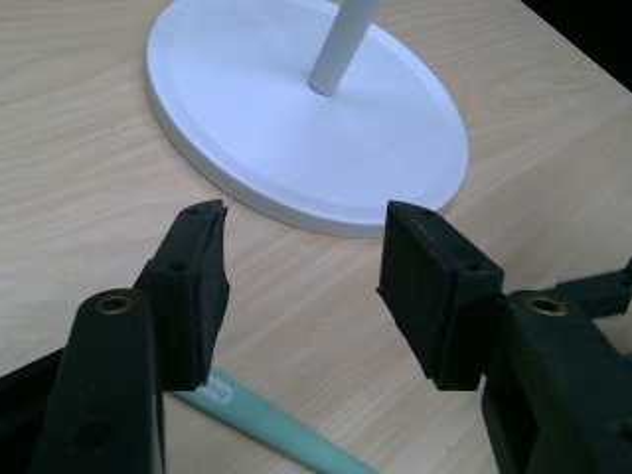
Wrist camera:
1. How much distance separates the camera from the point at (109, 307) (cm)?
It's about 7.2 cm away.
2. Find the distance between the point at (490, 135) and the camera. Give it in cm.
It's 33.4 cm away.
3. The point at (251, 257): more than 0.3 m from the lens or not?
no
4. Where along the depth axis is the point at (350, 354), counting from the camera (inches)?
Roughly 7.5 in from the viewpoint.
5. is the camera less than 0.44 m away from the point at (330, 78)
yes
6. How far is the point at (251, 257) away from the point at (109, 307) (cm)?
Roughly 12.3 cm in a straight line.
